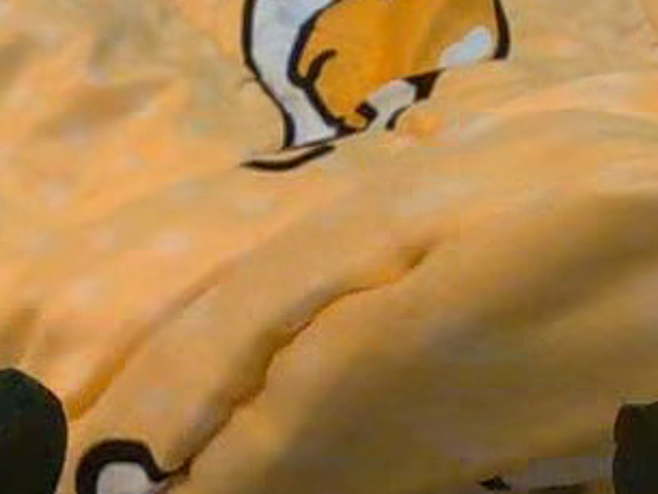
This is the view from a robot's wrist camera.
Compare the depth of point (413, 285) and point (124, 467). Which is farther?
point (124, 467)
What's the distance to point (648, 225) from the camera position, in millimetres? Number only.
167
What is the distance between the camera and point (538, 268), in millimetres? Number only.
172
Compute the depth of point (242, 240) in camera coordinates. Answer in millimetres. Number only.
266
